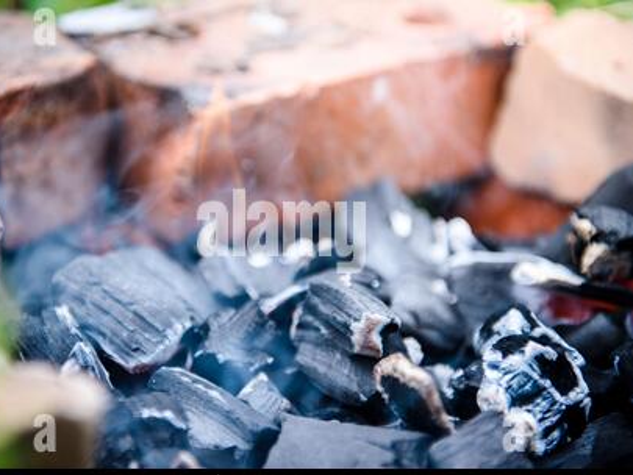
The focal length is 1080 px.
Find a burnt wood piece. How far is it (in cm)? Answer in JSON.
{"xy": [346, 446], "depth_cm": 53.0}
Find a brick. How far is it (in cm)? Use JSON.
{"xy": [510, 211], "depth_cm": 80.9}
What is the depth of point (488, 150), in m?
0.82
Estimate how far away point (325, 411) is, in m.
0.57
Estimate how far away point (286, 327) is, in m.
0.61
